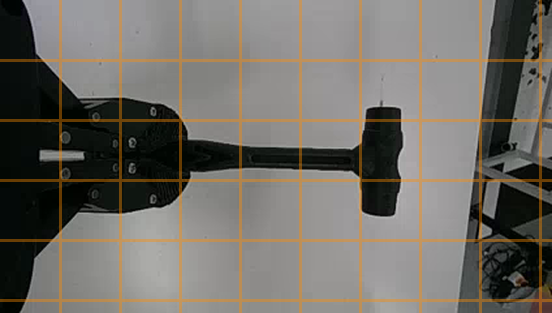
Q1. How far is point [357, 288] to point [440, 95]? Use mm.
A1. 271mm

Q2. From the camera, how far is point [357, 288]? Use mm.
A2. 388mm

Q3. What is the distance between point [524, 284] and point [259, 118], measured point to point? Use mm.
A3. 2543mm

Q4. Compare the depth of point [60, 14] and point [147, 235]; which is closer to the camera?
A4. point [60, 14]

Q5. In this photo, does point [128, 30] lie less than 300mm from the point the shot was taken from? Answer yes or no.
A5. yes

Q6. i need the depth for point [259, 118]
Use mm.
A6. 262mm

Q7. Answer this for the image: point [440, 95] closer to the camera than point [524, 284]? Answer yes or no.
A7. yes

